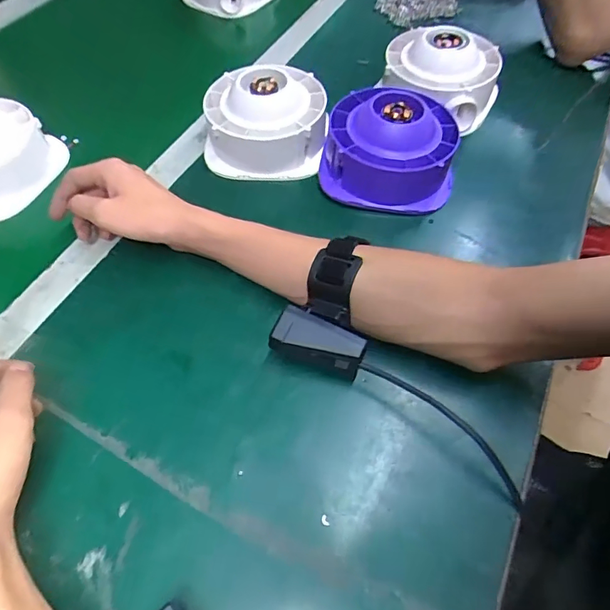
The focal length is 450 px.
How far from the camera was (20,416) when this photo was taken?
0.291m

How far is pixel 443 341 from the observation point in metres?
0.327

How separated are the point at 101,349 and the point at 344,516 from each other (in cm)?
23.4

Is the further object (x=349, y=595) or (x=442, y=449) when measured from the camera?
(x=442, y=449)

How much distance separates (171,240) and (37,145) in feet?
0.721

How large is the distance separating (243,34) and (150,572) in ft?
2.437

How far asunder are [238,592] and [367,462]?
0.116 meters

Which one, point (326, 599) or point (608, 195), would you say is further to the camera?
point (608, 195)

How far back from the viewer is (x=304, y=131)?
0.446 m

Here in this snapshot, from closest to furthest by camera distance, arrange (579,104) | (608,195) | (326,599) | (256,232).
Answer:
(326,599)
(256,232)
(579,104)
(608,195)

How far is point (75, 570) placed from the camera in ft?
0.936

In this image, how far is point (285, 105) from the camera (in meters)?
0.462

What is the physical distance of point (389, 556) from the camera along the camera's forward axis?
290mm

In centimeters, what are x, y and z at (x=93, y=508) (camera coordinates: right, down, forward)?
(-14.4, 13.9, 30.8)

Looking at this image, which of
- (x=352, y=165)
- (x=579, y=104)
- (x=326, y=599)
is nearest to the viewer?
(x=326, y=599)

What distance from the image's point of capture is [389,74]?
500mm

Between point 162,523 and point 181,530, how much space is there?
14 millimetres

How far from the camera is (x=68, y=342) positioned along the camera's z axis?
378 mm

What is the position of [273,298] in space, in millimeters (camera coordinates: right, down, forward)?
(-27, -6, 396)

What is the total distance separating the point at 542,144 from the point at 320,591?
481 millimetres

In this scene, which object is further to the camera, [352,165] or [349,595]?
[352,165]

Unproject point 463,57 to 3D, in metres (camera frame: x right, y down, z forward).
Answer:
(0.172, -0.268, 0.489)

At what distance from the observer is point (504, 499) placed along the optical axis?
1.011 ft
